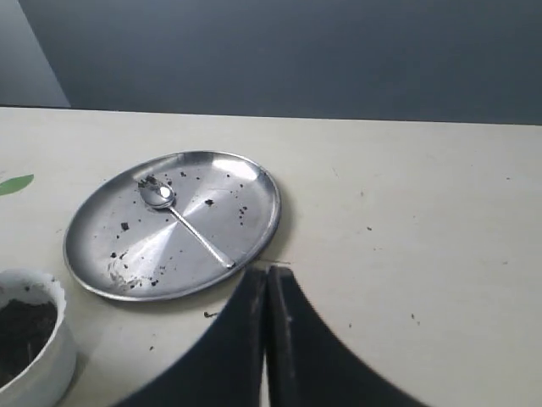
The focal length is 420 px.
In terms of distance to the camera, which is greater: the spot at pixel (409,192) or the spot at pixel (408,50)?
spot at pixel (408,50)
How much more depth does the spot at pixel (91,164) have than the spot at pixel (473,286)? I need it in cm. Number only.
25.4
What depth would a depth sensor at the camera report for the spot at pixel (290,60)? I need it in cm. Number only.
93.3
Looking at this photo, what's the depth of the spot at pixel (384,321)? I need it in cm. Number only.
38.0
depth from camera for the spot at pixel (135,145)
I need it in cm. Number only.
67.8
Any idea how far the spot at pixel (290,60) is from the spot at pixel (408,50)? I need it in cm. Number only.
24.8
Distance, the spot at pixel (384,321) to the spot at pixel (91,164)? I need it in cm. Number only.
49.2
